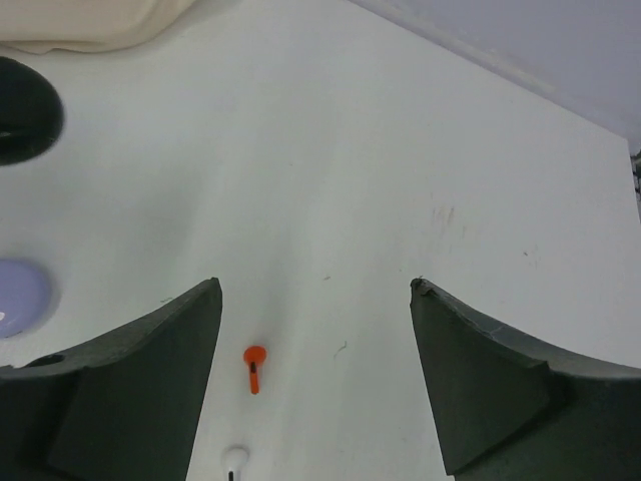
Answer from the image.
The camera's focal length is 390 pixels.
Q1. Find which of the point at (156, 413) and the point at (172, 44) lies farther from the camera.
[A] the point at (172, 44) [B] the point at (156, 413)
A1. [A] the point at (172, 44)

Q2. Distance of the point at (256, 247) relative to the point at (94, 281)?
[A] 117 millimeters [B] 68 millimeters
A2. [A] 117 millimeters

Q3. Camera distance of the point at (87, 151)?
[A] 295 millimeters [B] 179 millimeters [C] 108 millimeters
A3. [A] 295 millimeters

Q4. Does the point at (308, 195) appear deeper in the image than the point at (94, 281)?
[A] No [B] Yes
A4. [B] Yes

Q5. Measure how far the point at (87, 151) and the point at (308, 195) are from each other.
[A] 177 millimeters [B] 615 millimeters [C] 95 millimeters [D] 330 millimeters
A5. [A] 177 millimeters

